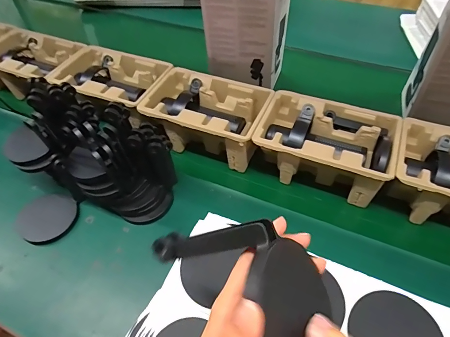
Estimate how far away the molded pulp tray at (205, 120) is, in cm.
65.0
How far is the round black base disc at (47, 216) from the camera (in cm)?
58.4
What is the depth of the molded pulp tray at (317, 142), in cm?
58.6
